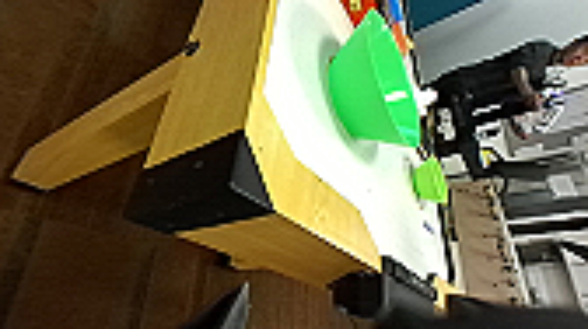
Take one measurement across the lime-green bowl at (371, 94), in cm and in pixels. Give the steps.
True span ≈ 14.5 cm
Opposite edges: (354, 35), (386, 142)
Apparent span = √((386 - 354)² + (142 - 35)²) = 112 px
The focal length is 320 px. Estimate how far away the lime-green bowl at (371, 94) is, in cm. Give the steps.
Distance = focal length · true span / apparent span = 320 · 14.5 / 112 = 41.4 cm
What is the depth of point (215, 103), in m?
0.295
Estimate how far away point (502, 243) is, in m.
2.057
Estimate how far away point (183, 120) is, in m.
0.317
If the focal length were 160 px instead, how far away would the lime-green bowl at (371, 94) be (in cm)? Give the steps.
Distance = focal length · true span / apparent span = 160 · 14.5 / 112 = 20.7 cm
